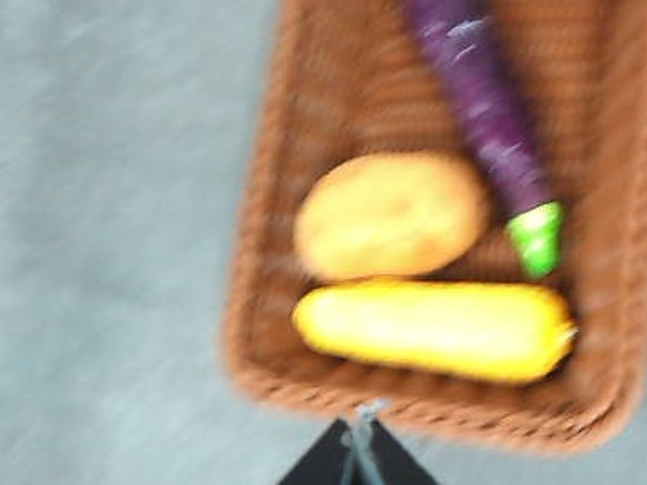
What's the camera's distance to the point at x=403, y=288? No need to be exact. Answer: 14 inches
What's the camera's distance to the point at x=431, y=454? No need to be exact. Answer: 15 inches
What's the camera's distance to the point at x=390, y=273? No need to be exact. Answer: 14 inches
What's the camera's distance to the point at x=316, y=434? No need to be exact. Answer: 16 inches
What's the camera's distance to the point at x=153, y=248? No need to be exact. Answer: 19 inches
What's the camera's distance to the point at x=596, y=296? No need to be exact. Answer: 13 inches
